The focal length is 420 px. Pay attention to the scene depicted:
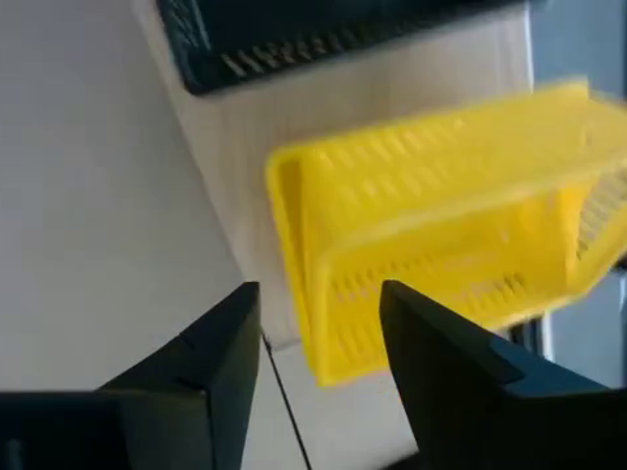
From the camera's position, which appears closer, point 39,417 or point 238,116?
point 39,417

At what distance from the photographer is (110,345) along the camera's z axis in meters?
0.276

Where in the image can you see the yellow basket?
[464,223]

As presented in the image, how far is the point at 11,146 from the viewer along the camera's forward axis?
0.734 feet

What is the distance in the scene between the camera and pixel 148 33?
0.747ft

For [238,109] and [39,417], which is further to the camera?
[238,109]

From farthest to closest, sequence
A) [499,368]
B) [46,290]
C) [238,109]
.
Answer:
[46,290] > [238,109] > [499,368]

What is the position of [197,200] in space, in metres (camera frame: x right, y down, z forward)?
(-0.073, -0.022, 0.264)

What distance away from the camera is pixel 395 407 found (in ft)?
1.225

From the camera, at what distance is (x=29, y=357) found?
0.860 ft

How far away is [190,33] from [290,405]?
28.3 cm

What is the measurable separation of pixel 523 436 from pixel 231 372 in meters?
0.043

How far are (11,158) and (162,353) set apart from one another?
0.731ft

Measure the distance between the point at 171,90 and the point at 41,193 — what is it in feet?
0.315

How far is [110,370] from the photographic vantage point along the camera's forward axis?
0.925ft

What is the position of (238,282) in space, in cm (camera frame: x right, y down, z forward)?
(-5.2, 3.3, 29.0)

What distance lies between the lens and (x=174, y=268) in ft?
0.896

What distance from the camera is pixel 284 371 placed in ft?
1.065
